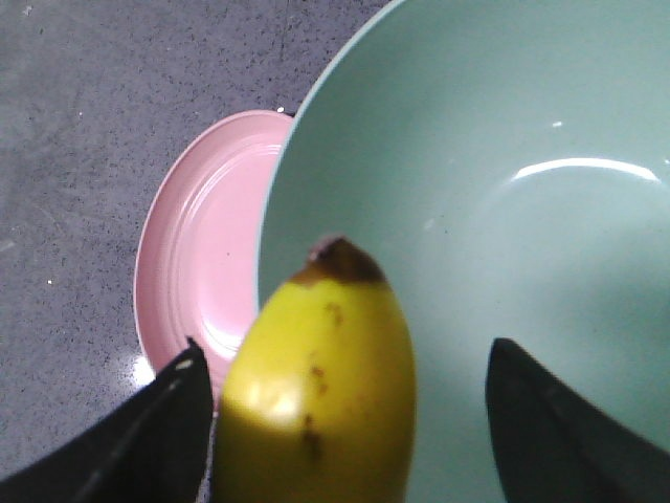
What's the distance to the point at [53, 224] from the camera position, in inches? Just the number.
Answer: 22
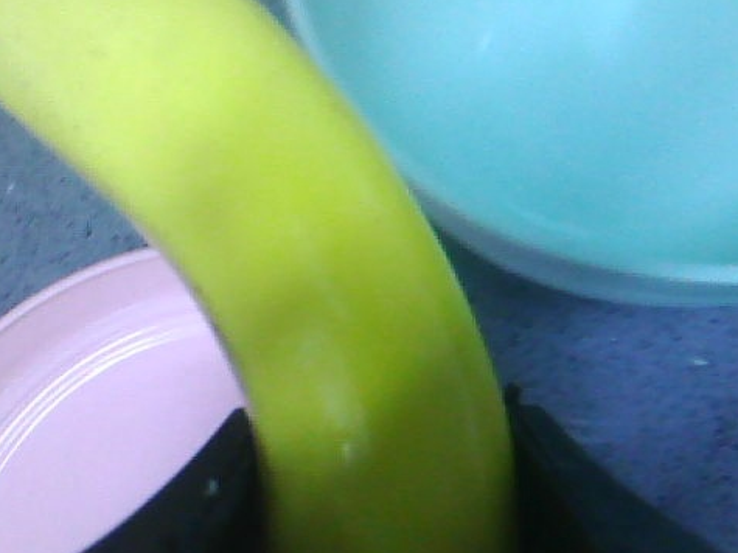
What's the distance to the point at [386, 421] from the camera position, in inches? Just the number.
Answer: 3
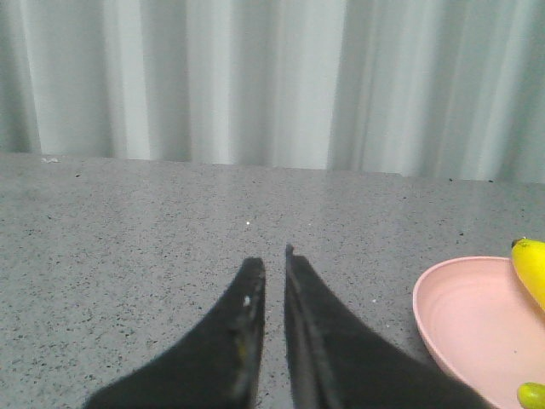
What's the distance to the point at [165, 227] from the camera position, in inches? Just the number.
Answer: 19
